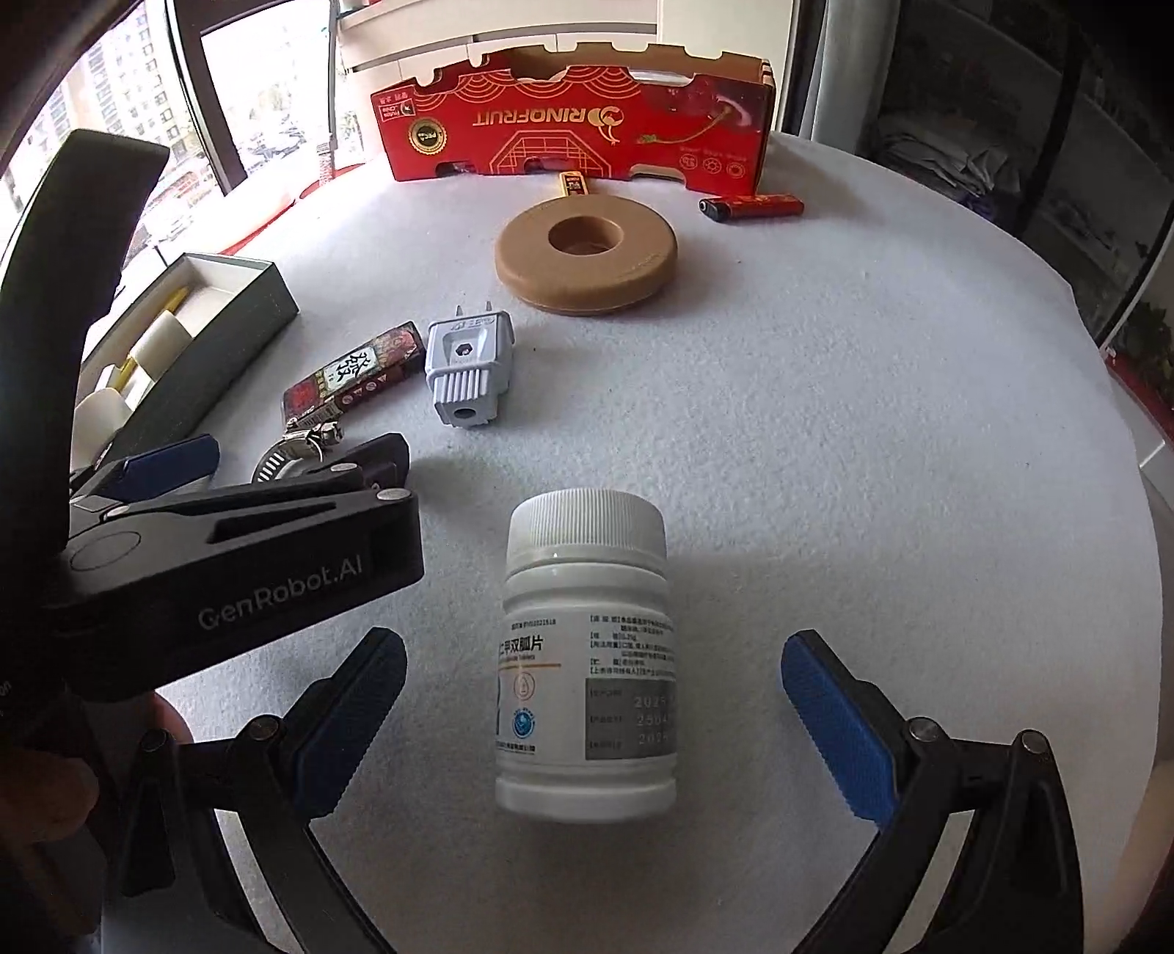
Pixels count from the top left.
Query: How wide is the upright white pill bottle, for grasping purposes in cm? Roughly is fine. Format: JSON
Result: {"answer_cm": 4}
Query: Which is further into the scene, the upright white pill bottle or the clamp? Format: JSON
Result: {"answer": "clamp"}
